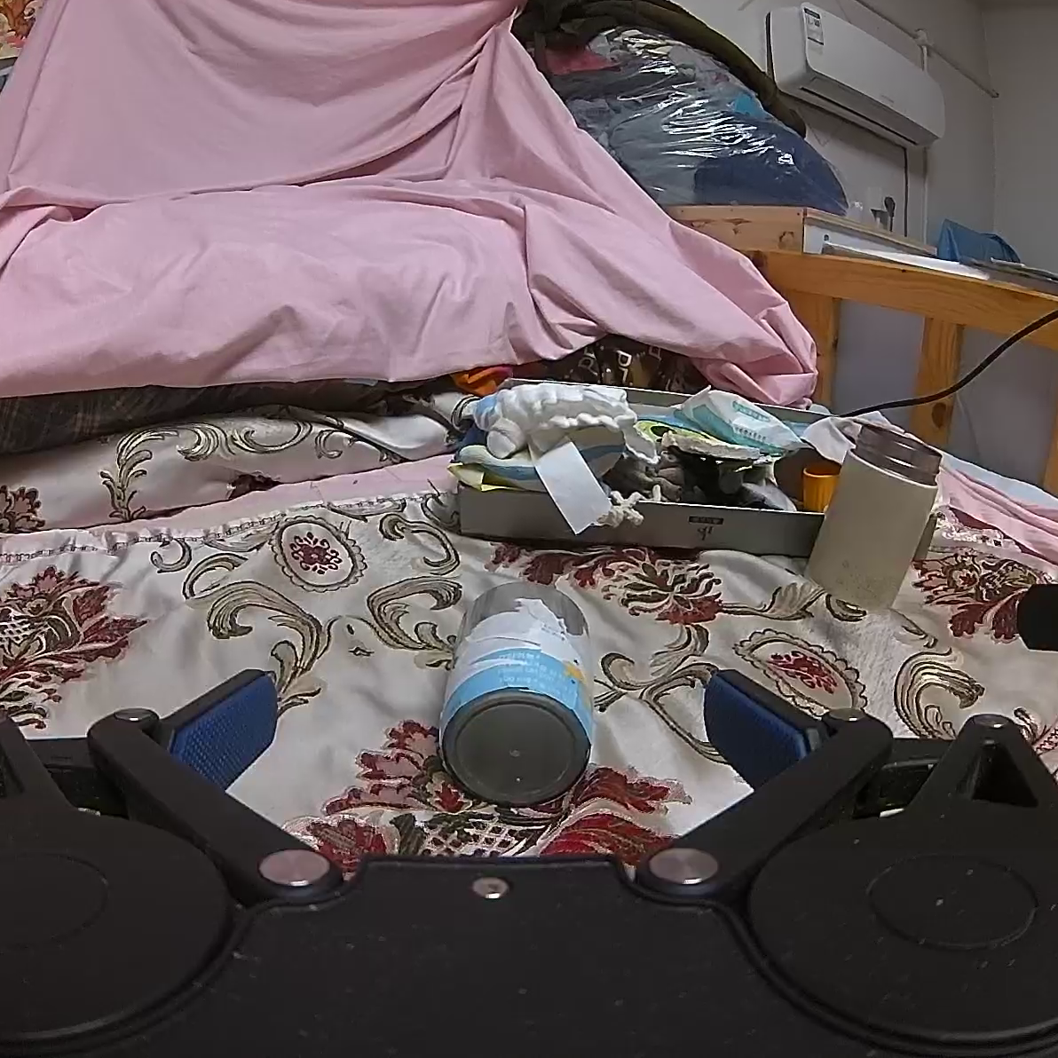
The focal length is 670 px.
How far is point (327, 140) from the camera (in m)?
1.153
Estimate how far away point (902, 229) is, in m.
1.919
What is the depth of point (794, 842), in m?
0.062
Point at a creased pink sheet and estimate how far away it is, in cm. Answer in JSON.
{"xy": [253, 154], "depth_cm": 110.7}
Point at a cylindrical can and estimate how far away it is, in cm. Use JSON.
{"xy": [519, 723], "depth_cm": 23.1}
